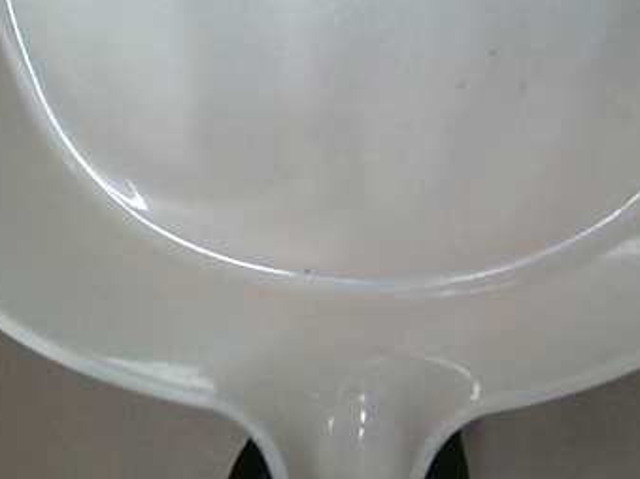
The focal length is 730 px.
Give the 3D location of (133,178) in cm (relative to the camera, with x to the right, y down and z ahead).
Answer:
(-5.1, -1.7, 20.9)

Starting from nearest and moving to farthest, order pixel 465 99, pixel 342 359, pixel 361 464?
pixel 361 464 → pixel 342 359 → pixel 465 99

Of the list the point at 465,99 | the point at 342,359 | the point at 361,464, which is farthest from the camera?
the point at 465,99

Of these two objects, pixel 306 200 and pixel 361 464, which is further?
pixel 306 200

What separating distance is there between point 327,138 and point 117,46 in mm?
63

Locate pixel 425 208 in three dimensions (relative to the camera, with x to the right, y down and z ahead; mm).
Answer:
(29, -9, 197)

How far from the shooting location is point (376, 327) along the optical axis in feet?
0.596

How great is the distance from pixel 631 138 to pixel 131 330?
0.133 m

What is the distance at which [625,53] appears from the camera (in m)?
0.182

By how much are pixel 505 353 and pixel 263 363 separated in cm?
5.4

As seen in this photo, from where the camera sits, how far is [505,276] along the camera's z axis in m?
0.194

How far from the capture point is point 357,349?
0.562ft

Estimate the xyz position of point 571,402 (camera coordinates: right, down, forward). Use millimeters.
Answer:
(71, 46, 202)

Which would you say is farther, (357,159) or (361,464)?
(357,159)

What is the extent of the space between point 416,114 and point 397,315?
54 millimetres

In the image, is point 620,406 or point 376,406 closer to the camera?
point 376,406

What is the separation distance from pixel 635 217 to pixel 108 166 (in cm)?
14.4

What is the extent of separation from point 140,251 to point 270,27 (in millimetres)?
69

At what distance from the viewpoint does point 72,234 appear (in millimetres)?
193

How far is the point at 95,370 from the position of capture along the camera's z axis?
0.153m

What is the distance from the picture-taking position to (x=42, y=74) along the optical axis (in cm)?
20.8

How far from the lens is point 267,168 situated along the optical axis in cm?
20.3

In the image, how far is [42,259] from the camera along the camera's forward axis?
0.179 m
